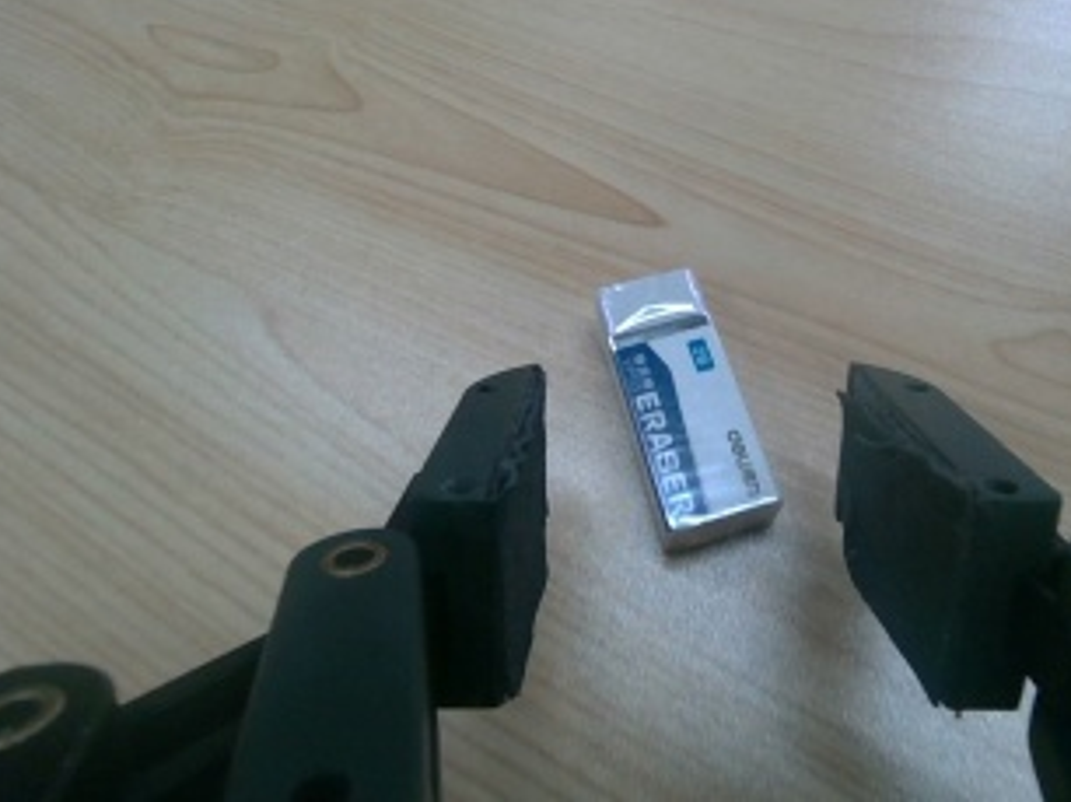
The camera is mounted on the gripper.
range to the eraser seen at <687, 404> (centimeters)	11.7
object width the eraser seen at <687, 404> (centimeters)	1.7
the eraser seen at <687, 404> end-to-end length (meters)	0.045
